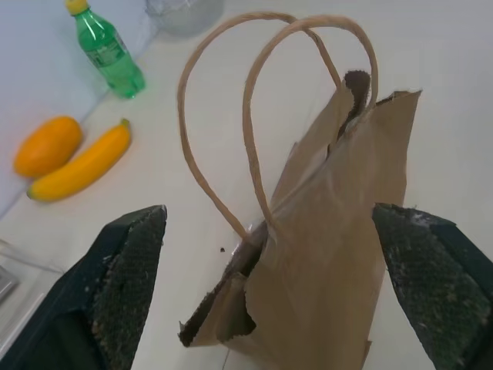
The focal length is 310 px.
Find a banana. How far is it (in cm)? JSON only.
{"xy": [72, 177], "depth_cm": 41.5}
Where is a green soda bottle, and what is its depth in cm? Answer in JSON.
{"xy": [100, 42], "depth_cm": 46.3}
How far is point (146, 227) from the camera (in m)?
0.085
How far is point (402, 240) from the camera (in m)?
0.085
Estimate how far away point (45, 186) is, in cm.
41.3
